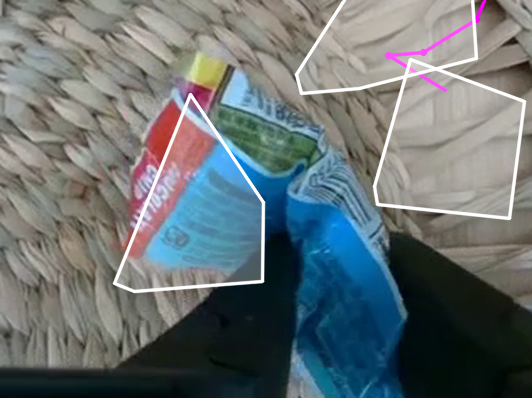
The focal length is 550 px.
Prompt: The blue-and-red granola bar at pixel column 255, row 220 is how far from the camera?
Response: Roughly 98 mm.

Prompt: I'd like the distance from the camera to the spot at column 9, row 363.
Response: Estimated at 112 mm.

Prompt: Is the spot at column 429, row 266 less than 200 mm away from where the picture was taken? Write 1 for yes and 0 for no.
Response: 1

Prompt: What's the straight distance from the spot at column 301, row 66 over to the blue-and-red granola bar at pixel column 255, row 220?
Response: I'd say 37 mm.

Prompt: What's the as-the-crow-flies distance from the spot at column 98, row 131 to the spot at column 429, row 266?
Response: Just about 70 mm.

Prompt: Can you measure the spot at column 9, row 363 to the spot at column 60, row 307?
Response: 15 mm

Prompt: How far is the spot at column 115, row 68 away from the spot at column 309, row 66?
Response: Roughly 41 mm in a straight line.

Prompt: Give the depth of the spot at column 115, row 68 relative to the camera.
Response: I'd estimate 112 mm.

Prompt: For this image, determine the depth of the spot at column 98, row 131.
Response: It's roughly 112 mm from the lens.

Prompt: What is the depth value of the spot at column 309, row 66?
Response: The depth is 115 mm.

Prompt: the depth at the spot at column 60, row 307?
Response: The camera is 113 mm from the spot at column 60, row 307.

